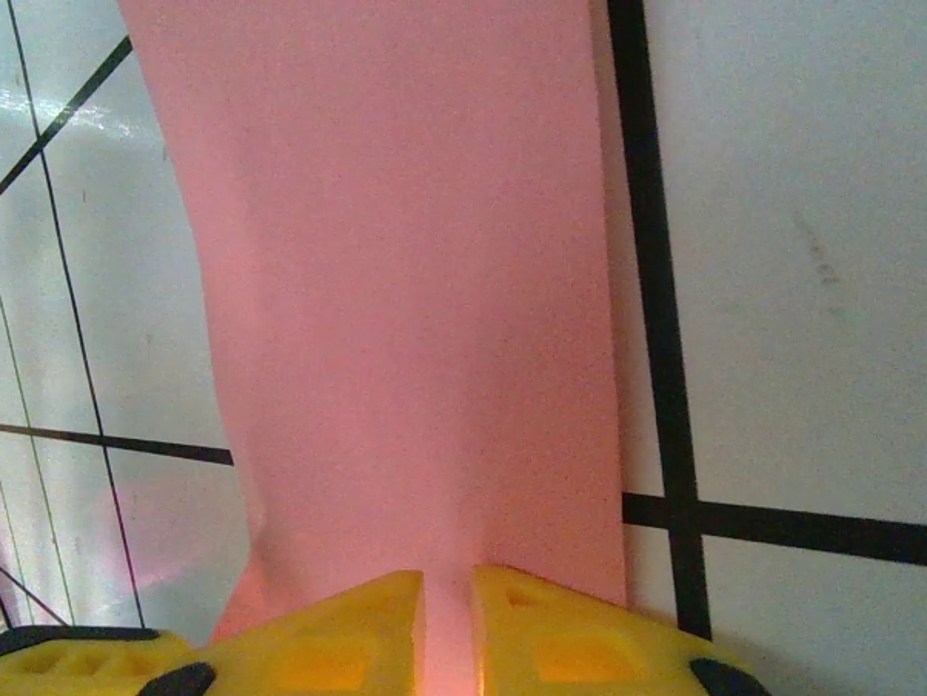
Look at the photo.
What left/right and up/down correction puts the pink sheet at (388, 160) dead ahead of the jaws? A rough figure will do. Write numbers in words.
=> Left by nine millimetres; up by sixty millimetres
Along the approach vector, what's the offset from the TCP to the pink sheet? A rough figure will do. Write numbers in words.
=> Twenty-eight millimetres
